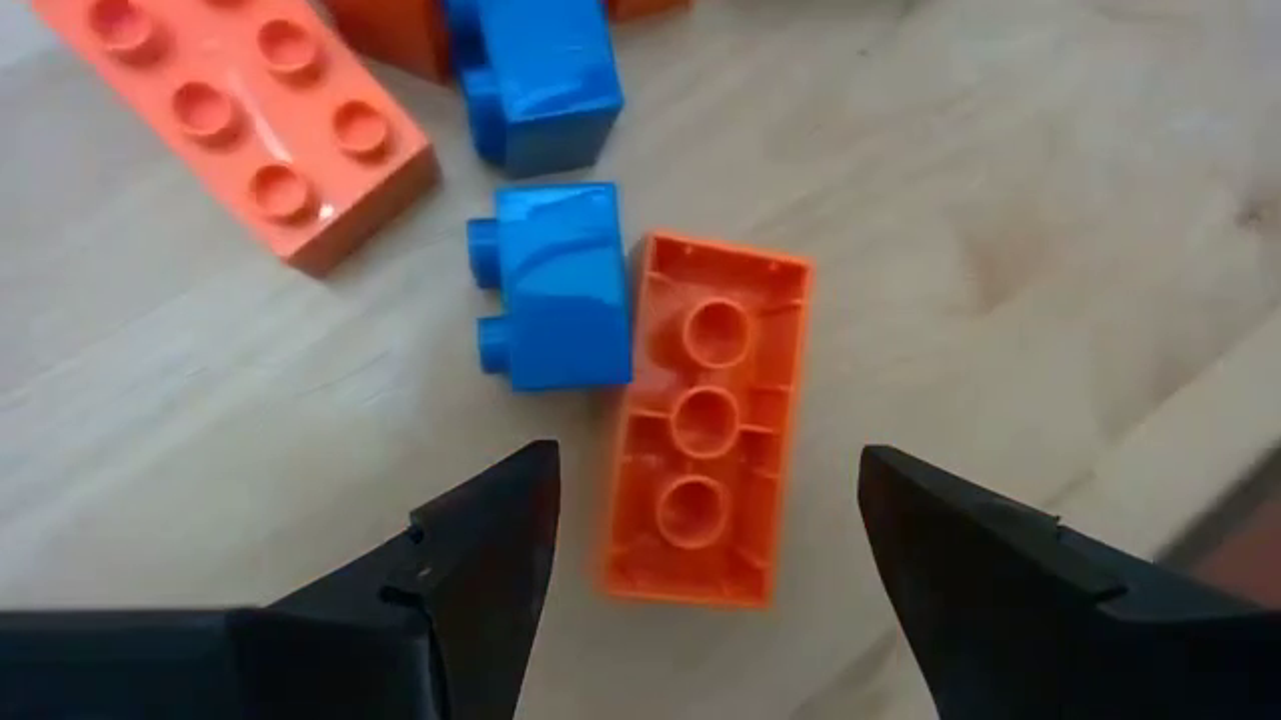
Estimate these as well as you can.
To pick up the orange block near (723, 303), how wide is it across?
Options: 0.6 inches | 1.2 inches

1.2 inches

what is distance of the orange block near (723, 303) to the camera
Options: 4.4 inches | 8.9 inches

4.4 inches

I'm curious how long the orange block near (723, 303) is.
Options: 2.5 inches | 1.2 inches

2.5 inches

